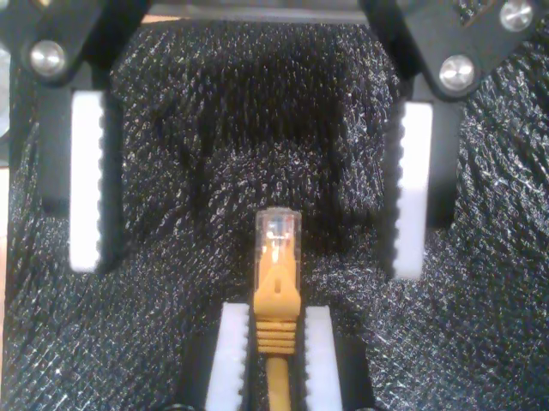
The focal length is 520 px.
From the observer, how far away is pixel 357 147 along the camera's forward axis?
42.7 centimetres

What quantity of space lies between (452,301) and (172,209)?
23.1cm

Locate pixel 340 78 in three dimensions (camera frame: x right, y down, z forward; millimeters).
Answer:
(50, -105, 437)

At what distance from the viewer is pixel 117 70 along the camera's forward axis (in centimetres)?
45.3

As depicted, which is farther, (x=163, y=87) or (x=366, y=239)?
(x=163, y=87)

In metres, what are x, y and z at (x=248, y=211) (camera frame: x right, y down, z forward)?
(-0.026, 0.006, 0.422)

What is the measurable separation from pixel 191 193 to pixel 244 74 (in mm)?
112

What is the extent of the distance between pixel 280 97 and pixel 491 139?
173 mm

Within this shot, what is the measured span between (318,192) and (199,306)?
13.1 centimetres

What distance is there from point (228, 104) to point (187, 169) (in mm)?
65

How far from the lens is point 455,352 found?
1.279ft

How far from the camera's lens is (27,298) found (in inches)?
16.67

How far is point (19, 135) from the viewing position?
0.452 m

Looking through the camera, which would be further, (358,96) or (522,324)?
(358,96)

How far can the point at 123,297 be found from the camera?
16.43 inches

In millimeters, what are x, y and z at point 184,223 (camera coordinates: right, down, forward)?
(-78, 16, 424)

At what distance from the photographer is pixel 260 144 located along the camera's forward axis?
1.418 feet

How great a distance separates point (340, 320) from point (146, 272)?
159 mm

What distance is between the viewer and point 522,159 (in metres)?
0.416

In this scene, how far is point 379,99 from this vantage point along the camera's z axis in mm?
432
